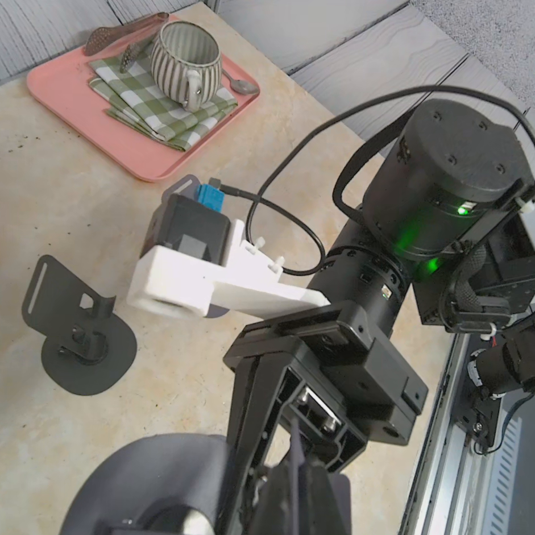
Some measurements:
Would you mind estimating how wide the open stand at <80, 338> is?
[A] 6.4 inches
[B] 3.7 inches
B
distance from camera to the open stand at <80, 338>?
[A] 13.2 inches
[B] 3.0 inches
[C] 27.7 inches
[D] 6.3 inches
A
